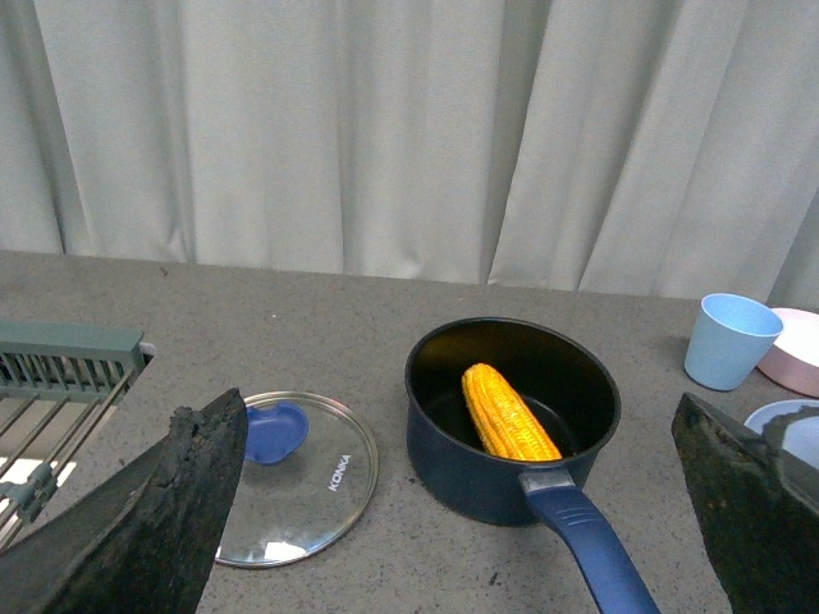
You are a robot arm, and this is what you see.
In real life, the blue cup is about 102 mm long.
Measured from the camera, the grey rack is 574 mm away.
